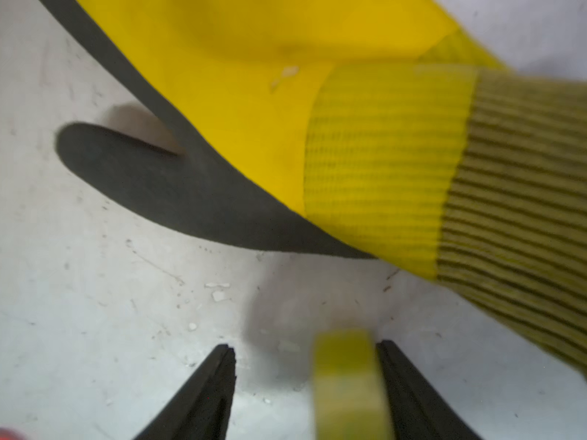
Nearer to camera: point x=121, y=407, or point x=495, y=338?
Point x=495, y=338 is closer to the camera.
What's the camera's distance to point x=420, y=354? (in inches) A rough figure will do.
Estimated at 4 in.
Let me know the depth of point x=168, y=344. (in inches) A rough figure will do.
5 in, roughly.
